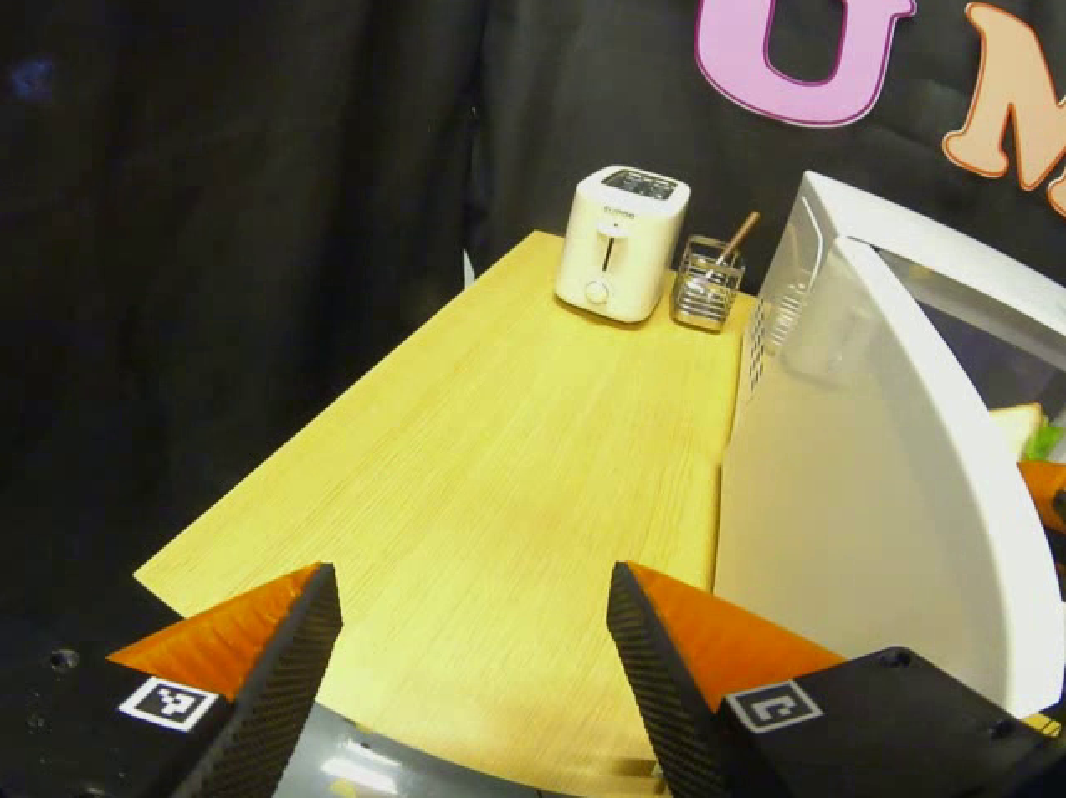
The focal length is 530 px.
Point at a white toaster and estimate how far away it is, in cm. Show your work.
Position in the image: (625, 240)
Edge pixels: (566, 228), (671, 257)
Apparent size = √((671 − 566)² + (257 − 228)²) = 109 px
Real size ≈ 12.6 cm
Distance from the camera = focal length × real size ÷ apparent size = 530 × 12.6 ÷ 109 = 61.3 cm
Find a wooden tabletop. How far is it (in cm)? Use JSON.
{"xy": [497, 465], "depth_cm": 40.9}
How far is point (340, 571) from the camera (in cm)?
30.4
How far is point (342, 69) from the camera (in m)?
0.511
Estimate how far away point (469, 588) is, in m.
0.310
